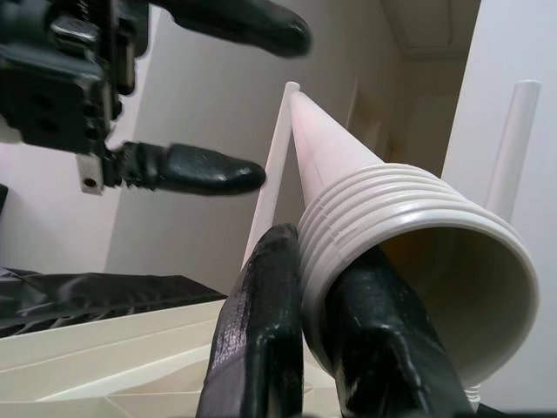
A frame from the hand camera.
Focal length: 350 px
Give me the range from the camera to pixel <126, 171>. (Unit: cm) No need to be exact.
Roughly 17cm
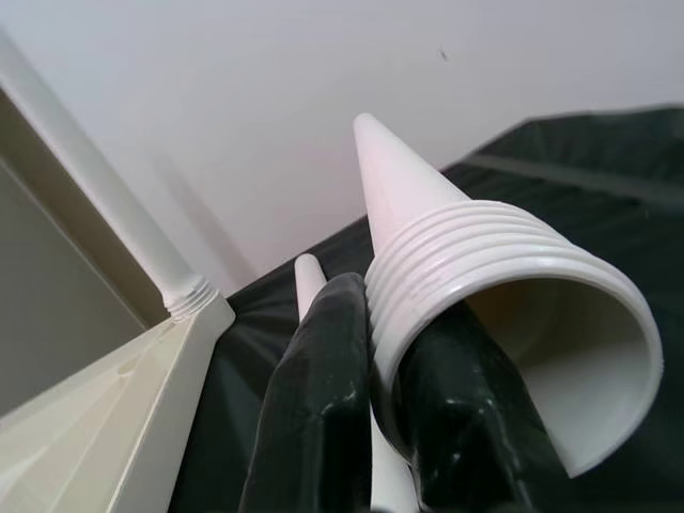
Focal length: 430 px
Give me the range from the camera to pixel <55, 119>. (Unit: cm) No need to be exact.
Roughly 39cm
